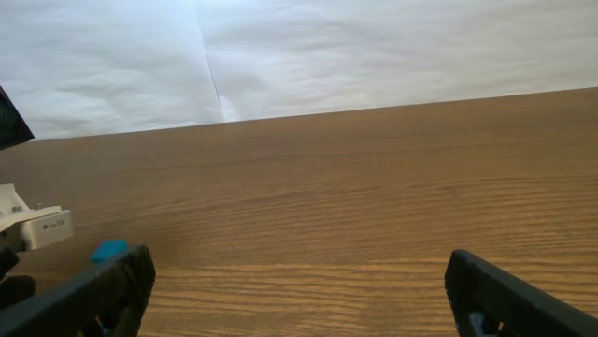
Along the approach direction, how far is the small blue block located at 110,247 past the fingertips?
18 cm
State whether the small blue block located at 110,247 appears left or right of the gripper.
left
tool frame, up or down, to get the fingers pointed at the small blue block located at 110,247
down
